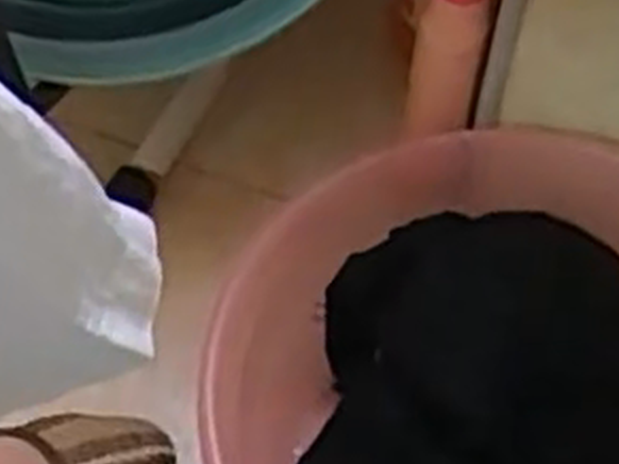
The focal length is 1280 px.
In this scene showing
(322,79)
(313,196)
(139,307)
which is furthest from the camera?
(322,79)

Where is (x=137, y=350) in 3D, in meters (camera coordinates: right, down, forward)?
(-0.065, 0.044, 0.487)

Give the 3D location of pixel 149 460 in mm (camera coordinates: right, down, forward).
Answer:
(-90, 129, 732)

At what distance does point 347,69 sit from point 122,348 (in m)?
0.541

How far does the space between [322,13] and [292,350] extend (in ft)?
1.076

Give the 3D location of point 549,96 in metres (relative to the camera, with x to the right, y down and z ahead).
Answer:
(0.148, -0.083, 0.784)

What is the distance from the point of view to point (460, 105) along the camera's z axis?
0.826 metres

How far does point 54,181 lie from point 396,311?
360 mm

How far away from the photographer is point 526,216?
76.7 centimetres

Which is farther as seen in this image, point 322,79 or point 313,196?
point 322,79

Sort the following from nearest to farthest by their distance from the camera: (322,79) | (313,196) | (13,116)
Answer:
1. (13,116)
2. (313,196)
3. (322,79)

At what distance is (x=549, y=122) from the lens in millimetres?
793

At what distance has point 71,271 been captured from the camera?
1.468ft

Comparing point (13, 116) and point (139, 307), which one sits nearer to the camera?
point (13, 116)

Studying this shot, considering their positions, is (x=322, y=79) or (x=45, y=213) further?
(x=322, y=79)

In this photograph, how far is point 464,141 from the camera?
2.492 ft

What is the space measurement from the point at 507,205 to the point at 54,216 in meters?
0.394

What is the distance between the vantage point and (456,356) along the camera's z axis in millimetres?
739

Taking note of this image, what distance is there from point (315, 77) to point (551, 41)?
0.269 m

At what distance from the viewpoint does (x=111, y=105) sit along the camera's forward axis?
826mm

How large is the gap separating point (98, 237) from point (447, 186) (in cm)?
34.5

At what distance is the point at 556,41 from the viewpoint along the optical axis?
29.93 inches

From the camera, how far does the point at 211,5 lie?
2.440 feet
